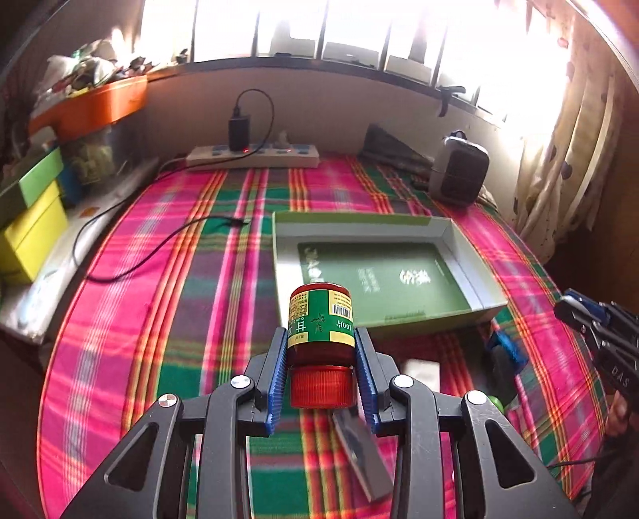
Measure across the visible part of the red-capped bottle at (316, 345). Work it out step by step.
Actual span ≈ 2.8 cm
Endpoints: (287, 345), (354, 345)
Span in pixels = 354 - 287 = 67 px
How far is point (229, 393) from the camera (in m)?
0.068
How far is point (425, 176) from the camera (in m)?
0.500
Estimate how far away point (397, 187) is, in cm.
43.8
